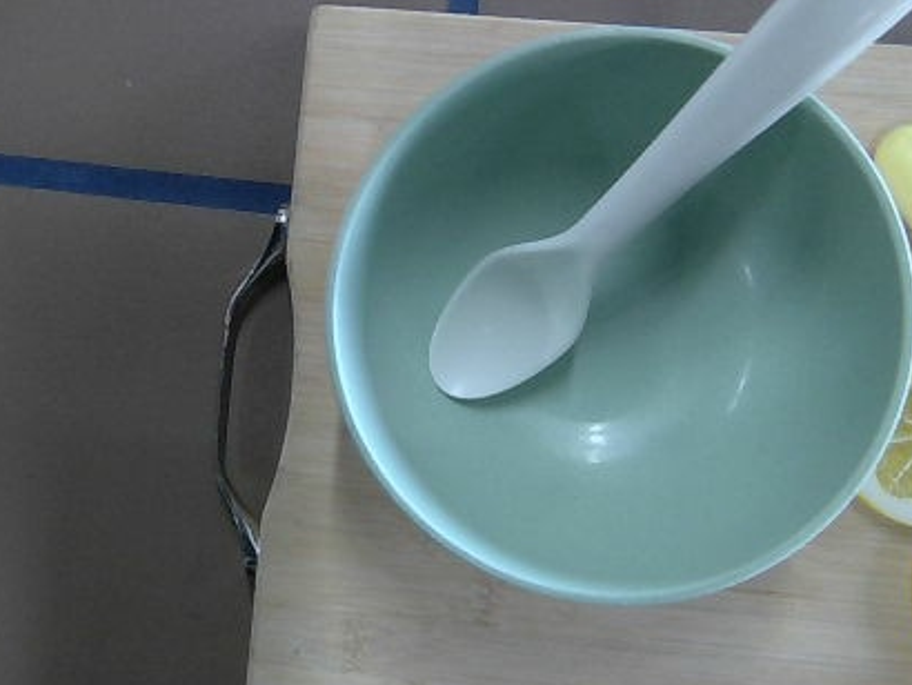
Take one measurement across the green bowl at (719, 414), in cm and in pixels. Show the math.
Real span ≈ 13.5 cm
Edges: (368, 174), (872, 462)
Span in the image = sqrt((872 - 368)^2 + (462 - 174)^2) = 580 px
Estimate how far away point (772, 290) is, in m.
0.274
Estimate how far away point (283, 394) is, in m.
0.335
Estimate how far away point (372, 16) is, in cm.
31.9
